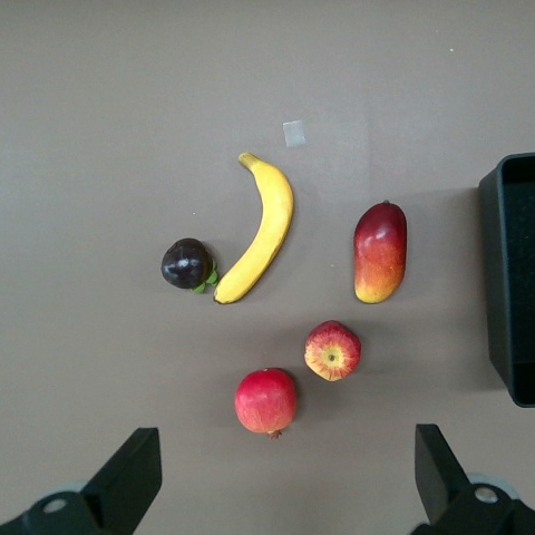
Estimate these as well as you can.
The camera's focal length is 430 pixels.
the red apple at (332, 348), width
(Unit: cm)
6.6
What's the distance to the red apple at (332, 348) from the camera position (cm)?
51.2
